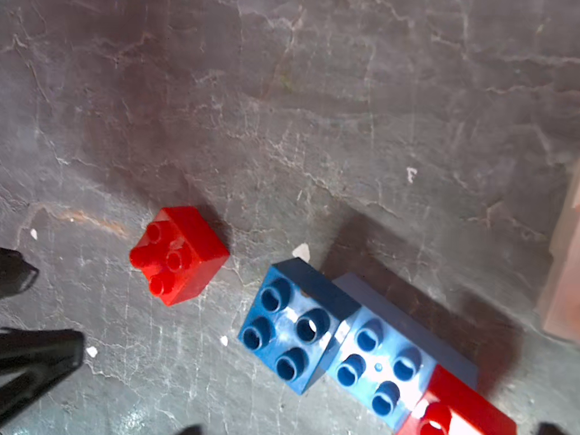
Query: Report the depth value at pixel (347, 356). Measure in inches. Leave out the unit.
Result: 5.5
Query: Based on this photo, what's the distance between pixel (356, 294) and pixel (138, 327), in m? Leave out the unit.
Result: 0.142
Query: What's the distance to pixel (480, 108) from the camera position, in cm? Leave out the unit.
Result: 12.9
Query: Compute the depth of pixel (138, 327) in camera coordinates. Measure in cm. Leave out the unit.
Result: 23.0
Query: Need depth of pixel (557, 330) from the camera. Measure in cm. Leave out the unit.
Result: 8.8
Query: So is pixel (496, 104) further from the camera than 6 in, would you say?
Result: No.
